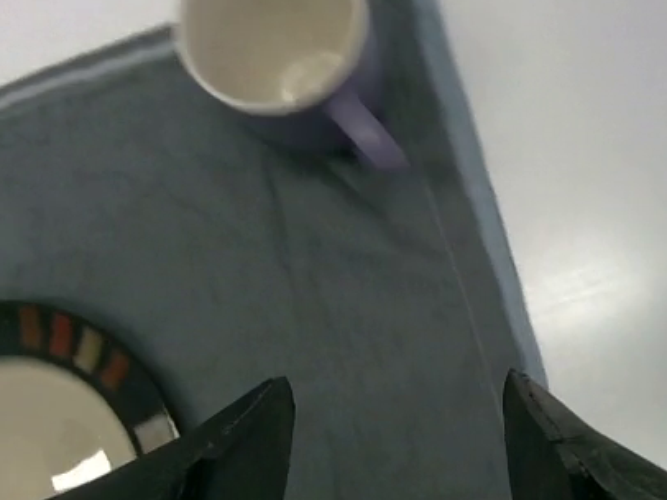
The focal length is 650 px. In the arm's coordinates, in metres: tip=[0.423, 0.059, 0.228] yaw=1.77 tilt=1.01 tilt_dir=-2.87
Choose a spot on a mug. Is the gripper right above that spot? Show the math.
Mug: pixel (278, 23)
Spot straight below the gripper: (459, 391)
Gap right in the image ≈ -0.076 m
Gap up in the image ≈ 0.173 m
Image right, in the arm's axes = (cos(yaw), sin(yaw)) = (cos(1.77), sin(1.77)) = (-0.198, 0.980)
Image up, in the arm's axes = (-sin(yaw), cos(yaw)) = (-0.980, -0.198)
Move = gap right * image right + gap up * image up = -0.076 * (-0.198, 0.980) + 0.173 * (-0.980, -0.198) = (-0.154, -0.109) m
New position = tip + move = (0.423, 0.059) + (-0.154, -0.109) = (0.269, -0.050) m
Length of the move = sqrt((-0.154)^2 + (-0.109)^2) = 0.189 m
Lined up (within 0.02 m)? 0.189 >= 0.02, so no
